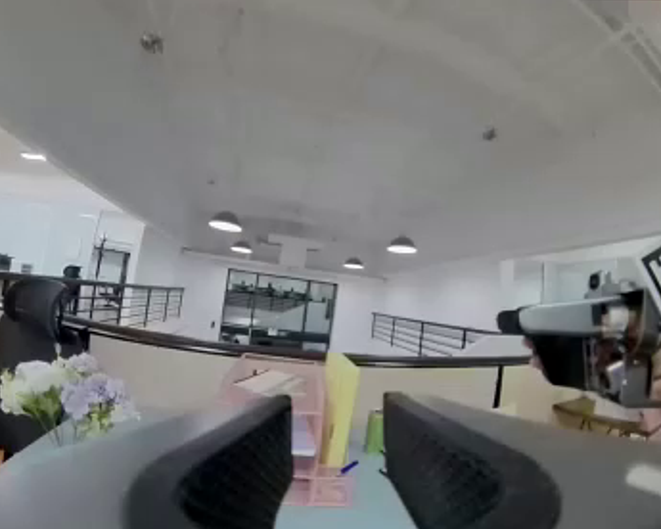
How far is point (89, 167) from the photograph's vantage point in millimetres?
2735

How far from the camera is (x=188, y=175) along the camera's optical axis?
482.4 cm

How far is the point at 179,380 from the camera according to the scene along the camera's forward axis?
938 millimetres

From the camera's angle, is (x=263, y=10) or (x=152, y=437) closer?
(x=152, y=437)

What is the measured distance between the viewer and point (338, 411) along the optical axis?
657mm

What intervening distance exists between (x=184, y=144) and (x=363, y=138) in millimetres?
2707

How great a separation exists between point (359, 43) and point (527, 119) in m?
2.116

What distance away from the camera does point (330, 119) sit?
336.1 centimetres

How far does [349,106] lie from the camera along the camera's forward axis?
122.37 inches

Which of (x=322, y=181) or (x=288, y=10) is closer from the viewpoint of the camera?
(x=288, y=10)

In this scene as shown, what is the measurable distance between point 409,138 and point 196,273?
646.6cm

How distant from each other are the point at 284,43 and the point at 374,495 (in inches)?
129.69

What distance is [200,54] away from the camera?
8.143 ft

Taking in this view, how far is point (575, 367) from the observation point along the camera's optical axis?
0.850 ft

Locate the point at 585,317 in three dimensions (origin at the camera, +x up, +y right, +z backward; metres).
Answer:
(-0.048, 0.222, -0.199)

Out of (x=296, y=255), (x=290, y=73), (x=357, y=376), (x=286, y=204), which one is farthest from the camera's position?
(x=296, y=255)

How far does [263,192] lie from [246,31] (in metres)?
3.187

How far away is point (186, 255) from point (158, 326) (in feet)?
7.545

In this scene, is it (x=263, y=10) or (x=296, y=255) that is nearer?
(x=263, y=10)

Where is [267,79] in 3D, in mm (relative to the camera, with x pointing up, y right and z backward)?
(2043, -715, -2824)

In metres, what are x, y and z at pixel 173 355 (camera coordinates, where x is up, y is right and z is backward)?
(-0.327, -0.561, -0.943)

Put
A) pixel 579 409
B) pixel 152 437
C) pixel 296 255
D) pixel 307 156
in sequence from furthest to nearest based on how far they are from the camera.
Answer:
1. pixel 296 255
2. pixel 307 156
3. pixel 579 409
4. pixel 152 437

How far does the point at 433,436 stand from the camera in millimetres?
80
